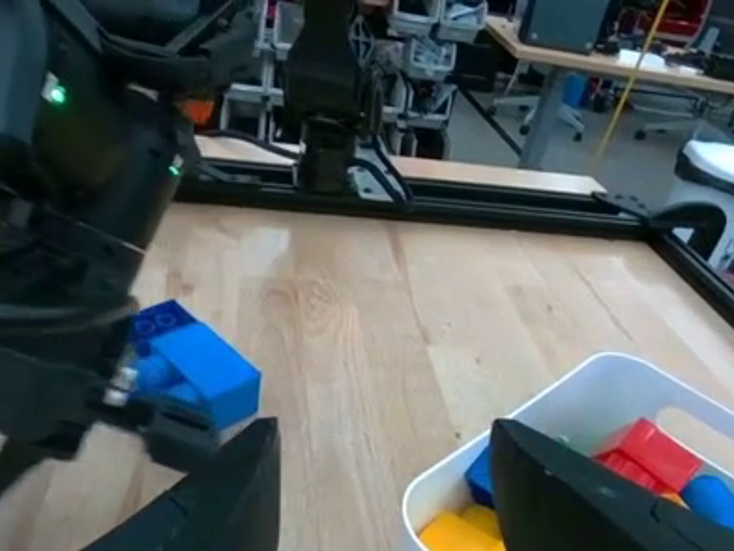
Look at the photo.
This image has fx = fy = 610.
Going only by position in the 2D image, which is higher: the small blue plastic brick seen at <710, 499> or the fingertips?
The fingertips.
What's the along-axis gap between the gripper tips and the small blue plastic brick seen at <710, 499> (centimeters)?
Roughly 14.5 centimeters.
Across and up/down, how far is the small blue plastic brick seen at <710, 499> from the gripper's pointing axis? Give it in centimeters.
16.7 centimeters right, 11.4 centimeters down.
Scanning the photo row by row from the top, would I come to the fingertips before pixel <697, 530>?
Yes.
